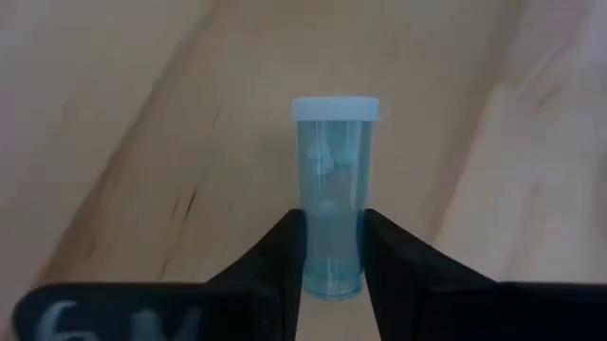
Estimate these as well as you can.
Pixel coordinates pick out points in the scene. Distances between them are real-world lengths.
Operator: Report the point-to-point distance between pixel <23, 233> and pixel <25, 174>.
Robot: about 19 millimeters
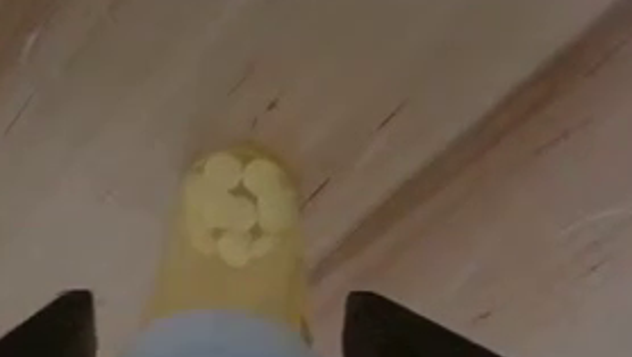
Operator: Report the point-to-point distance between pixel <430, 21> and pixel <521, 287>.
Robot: about 56 millimeters
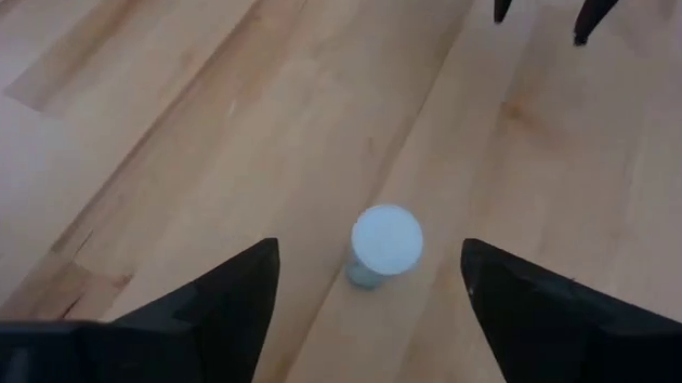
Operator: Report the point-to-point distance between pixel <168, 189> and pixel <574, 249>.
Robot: about 244 millimeters
